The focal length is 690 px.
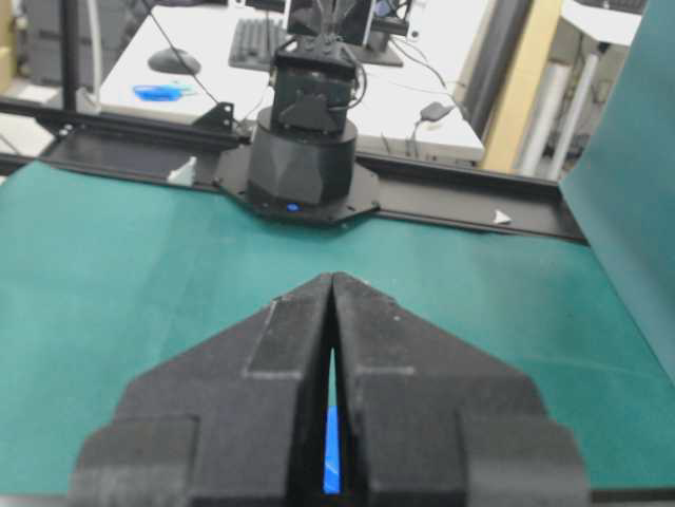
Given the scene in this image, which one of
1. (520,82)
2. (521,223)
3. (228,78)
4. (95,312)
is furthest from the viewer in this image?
(520,82)

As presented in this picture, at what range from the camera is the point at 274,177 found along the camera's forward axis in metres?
0.790

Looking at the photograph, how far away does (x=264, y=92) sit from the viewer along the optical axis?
123.0 cm

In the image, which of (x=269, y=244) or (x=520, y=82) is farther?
(x=520, y=82)

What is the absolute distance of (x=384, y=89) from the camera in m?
1.403

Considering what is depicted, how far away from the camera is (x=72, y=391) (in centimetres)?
51.3

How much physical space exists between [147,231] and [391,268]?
0.877 feet

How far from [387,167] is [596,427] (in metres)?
0.525

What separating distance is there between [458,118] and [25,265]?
893mm

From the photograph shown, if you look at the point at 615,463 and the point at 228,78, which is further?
the point at 228,78

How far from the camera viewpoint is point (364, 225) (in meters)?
0.829

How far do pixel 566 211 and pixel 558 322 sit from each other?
31.1 cm

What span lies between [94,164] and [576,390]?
2.070ft

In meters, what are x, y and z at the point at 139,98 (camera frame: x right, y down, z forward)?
(-0.317, -0.271, 1.126)

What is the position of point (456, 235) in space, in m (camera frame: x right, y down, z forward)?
(0.151, -0.035, 0.842)

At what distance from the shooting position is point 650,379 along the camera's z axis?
2.113ft

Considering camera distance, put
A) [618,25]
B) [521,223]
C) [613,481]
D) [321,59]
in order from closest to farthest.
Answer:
[613,481]
[321,59]
[521,223]
[618,25]

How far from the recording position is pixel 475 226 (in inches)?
34.35

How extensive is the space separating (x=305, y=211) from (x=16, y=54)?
108.76 inches

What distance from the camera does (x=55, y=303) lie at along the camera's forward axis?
0.604 m

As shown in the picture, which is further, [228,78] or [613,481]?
[228,78]

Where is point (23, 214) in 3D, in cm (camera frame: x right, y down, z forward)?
(-33.0, -5.2, 73.1)

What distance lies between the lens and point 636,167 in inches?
30.30
